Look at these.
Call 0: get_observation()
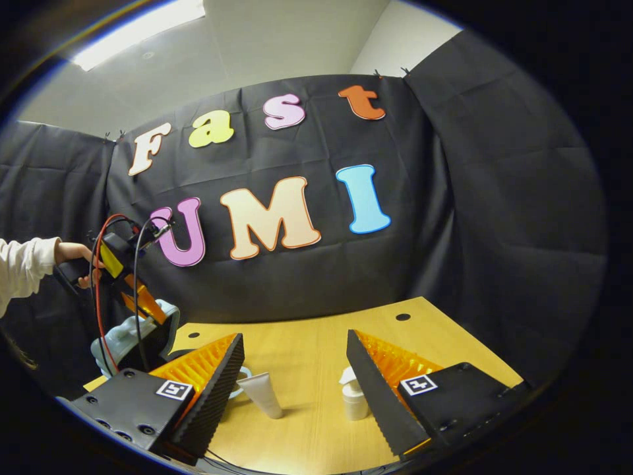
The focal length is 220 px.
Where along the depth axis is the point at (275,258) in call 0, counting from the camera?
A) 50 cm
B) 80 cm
B)
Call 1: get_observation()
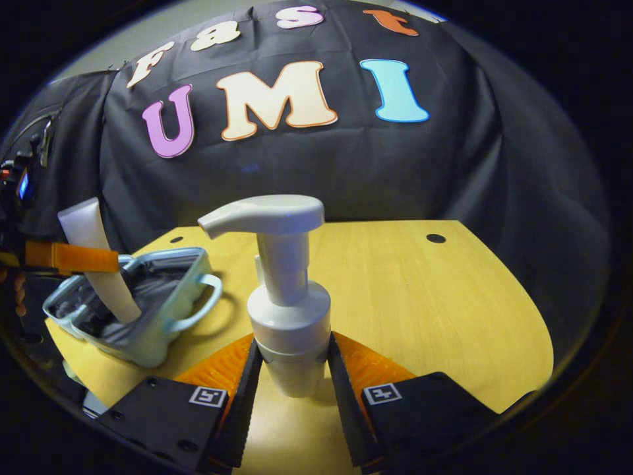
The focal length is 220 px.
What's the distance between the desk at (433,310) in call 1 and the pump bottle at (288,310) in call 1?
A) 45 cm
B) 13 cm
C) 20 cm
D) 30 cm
D)
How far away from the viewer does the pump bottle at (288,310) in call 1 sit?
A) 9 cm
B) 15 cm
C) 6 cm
A)
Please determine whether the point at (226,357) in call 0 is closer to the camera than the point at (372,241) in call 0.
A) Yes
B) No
A)
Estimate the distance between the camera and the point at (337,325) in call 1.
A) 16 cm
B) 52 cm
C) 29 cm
C)
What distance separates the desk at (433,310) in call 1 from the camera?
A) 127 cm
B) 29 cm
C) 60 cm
B)
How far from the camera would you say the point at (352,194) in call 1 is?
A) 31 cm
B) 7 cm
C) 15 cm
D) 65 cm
D)
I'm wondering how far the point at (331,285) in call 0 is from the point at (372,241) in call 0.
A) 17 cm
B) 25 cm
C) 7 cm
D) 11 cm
B)
